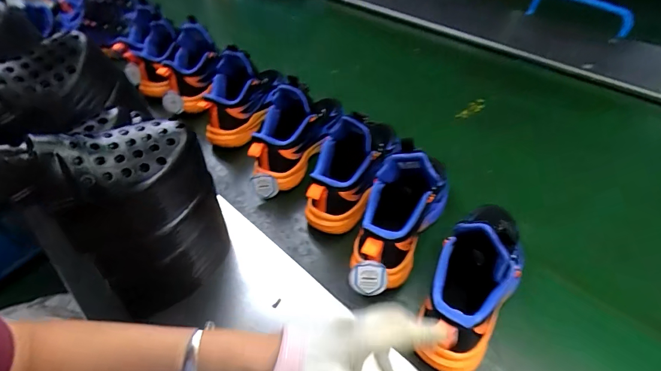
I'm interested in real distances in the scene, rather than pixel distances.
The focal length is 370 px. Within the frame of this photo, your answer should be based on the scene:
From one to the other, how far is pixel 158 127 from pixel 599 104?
2.866ft

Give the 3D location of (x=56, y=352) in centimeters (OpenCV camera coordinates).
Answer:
(-21.5, 13.1, 29.2)

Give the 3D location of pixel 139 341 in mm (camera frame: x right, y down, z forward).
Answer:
(-157, 128, 305)

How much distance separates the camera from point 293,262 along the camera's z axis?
52.8 centimetres

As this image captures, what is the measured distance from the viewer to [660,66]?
3.694 ft

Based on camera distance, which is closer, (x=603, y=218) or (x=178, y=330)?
(x=178, y=330)

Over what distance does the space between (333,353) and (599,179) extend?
726 mm

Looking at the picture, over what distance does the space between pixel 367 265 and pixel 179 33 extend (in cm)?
69.9

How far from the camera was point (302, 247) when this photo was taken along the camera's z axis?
0.557 m

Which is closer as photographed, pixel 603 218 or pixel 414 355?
pixel 414 355

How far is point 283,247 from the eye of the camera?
0.553m

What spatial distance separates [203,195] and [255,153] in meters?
0.120

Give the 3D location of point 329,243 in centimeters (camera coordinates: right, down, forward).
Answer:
(-0.2, 9.0, 57.1)

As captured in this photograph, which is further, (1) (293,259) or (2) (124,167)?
(1) (293,259)

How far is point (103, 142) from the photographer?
1.246 feet

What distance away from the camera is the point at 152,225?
0.411m

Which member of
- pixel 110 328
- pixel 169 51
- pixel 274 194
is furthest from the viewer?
pixel 169 51

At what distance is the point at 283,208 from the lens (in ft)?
2.053

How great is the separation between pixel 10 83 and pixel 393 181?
1.622 feet

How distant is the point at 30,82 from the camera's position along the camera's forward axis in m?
0.464

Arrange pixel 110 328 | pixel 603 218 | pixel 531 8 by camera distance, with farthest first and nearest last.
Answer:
pixel 531 8
pixel 603 218
pixel 110 328

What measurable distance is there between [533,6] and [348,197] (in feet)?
4.976

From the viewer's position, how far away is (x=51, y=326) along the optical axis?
0.304m
